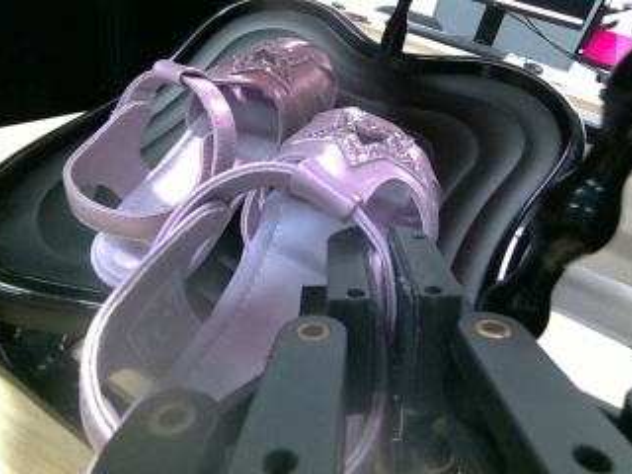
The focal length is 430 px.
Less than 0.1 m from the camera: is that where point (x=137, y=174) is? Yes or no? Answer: no
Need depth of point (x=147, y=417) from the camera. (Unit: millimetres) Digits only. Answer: 57
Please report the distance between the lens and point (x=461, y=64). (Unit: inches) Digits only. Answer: 11.3
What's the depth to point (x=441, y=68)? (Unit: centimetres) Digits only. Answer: 29.1
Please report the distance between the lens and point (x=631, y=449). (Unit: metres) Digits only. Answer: 0.046
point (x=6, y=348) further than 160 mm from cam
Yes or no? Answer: yes
